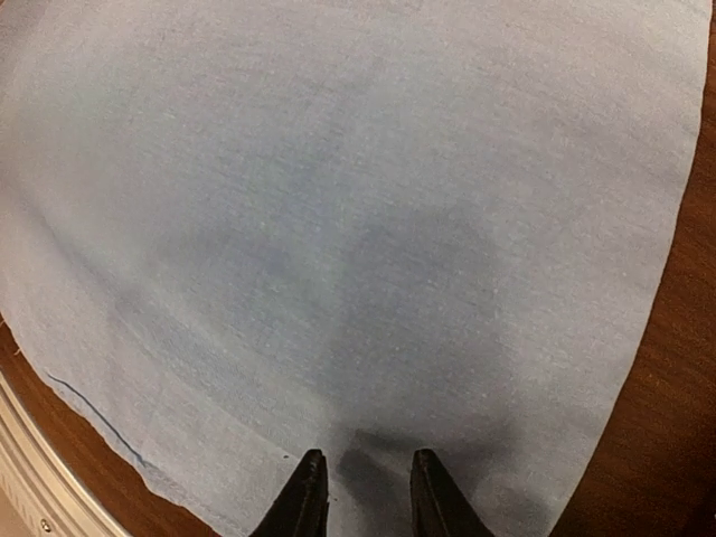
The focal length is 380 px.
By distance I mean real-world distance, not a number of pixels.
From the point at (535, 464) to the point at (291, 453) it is 7 centimetres.
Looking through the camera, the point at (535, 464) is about 8 centimetres away.
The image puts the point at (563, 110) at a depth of 8 centimetres.
